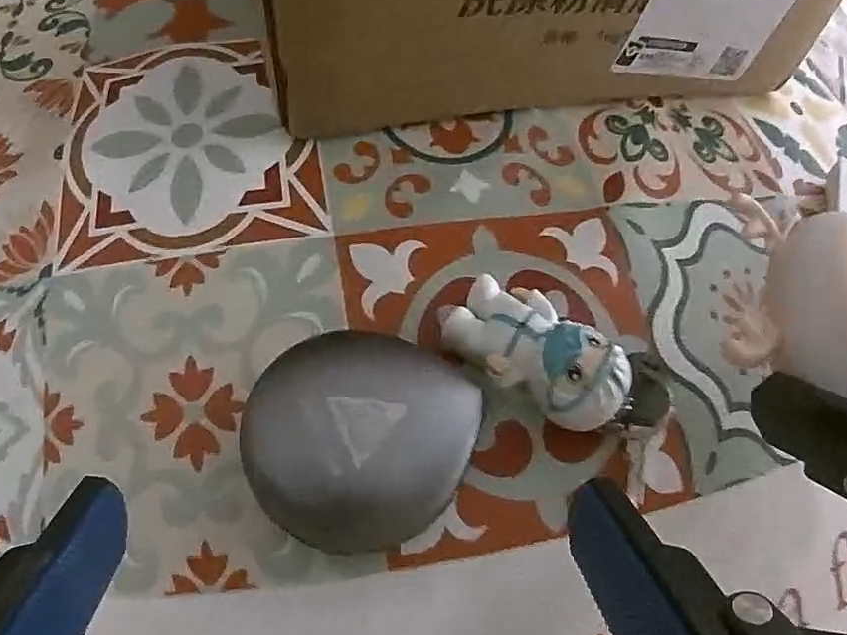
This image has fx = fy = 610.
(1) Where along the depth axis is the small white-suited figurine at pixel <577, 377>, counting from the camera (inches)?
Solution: The camera sees the small white-suited figurine at pixel <577, 377> at a depth of 5.7 inches.
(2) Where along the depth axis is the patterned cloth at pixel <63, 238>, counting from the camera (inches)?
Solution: The camera sees the patterned cloth at pixel <63, 238> at a depth of 7.5 inches.
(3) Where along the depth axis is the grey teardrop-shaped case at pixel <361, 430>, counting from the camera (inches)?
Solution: The camera sees the grey teardrop-shaped case at pixel <361, 430> at a depth of 5.4 inches.
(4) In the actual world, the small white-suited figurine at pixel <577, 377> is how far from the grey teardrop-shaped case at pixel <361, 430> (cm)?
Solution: distance from the small white-suited figurine at pixel <577, 377> to the grey teardrop-shaped case at pixel <361, 430> is roughly 5.7 centimeters
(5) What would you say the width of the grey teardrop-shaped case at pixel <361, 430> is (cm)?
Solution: The grey teardrop-shaped case at pixel <361, 430> is approximately 5.3 centimeters in width.
